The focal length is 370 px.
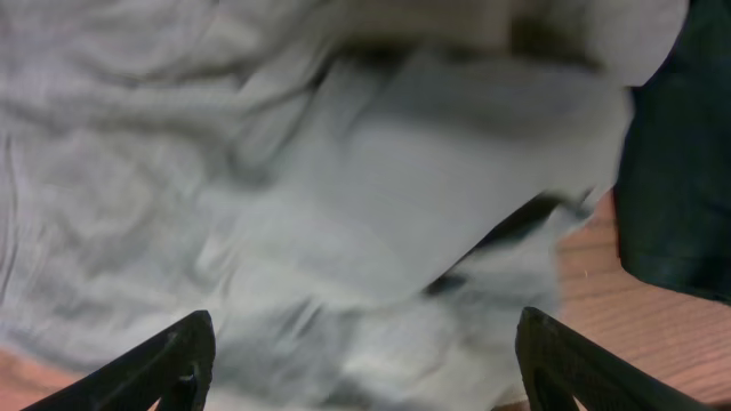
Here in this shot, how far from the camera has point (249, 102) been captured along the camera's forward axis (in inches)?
9.44

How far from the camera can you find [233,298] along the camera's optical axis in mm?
255

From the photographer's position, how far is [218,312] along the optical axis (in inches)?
10.14

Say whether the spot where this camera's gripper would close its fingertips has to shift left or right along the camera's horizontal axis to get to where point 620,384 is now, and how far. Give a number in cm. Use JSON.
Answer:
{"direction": "right", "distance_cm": 4.2}

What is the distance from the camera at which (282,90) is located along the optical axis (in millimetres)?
234

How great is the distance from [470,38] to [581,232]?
145mm

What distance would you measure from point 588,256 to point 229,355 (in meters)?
0.26

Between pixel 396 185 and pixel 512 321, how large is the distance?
13.1 cm

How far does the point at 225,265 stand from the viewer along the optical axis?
0.25m

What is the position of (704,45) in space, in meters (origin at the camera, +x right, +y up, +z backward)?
(0.191, 0.088, -0.205)

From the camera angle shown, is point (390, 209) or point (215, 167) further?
point (215, 167)

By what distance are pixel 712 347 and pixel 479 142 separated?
0.22 metres

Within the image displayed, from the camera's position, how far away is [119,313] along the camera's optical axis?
0.896ft

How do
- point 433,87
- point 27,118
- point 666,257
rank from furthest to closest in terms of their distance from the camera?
point 27,118 → point 666,257 → point 433,87

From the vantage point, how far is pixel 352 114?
221mm

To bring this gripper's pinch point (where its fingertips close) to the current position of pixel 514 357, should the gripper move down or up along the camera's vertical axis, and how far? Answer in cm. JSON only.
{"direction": "down", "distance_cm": 7.7}

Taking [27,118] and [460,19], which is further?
[27,118]

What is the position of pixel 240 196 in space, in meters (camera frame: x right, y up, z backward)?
(-0.081, 0.005, -0.248)

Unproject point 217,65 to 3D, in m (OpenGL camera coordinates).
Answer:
(-0.093, 0.089, -0.237)

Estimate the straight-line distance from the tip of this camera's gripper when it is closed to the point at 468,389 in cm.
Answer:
22.5

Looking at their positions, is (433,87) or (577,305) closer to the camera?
(433,87)

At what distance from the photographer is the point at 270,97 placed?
9.31 inches

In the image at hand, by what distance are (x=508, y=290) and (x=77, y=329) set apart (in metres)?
0.32

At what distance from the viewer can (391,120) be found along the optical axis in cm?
21.4

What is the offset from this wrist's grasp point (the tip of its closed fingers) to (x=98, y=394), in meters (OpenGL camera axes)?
(-0.041, 0.005, 0.038)

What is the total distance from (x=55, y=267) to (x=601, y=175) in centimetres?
39.4

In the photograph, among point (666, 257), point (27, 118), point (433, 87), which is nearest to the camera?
point (433, 87)
